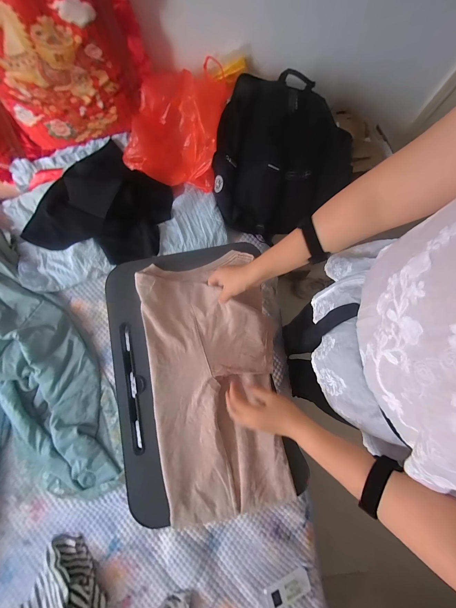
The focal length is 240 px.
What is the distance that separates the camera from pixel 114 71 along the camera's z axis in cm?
68.7

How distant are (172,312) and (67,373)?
481 millimetres

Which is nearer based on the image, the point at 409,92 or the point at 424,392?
the point at 424,392

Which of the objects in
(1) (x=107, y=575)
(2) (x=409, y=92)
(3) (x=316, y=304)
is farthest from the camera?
(2) (x=409, y=92)

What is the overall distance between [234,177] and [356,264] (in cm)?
54.6

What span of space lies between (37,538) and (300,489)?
82.2 centimetres

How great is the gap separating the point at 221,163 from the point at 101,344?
2.379 feet

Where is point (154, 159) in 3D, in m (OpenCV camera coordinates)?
(-0.240, -0.470, 0.775)

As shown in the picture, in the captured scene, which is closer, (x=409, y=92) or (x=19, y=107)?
(x=19, y=107)

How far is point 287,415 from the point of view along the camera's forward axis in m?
0.424

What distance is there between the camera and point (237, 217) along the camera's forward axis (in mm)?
846

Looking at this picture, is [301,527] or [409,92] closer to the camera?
[301,527]

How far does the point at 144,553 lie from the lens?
28.18 inches

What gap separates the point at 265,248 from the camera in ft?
2.900

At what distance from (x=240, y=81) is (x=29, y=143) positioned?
730 mm

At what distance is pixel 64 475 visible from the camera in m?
0.744

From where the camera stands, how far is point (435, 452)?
202mm

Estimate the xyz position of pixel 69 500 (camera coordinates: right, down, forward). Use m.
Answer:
(-0.488, 0.604, 0.731)

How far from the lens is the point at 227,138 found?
751 mm

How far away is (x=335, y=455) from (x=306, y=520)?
24.45 inches

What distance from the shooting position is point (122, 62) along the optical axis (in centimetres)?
68.4

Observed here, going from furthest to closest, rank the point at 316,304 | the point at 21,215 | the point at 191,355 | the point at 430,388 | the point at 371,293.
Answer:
1. the point at 21,215
2. the point at 191,355
3. the point at 316,304
4. the point at 371,293
5. the point at 430,388

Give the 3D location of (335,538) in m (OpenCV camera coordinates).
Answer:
(0.625, 1.365, 1.383)
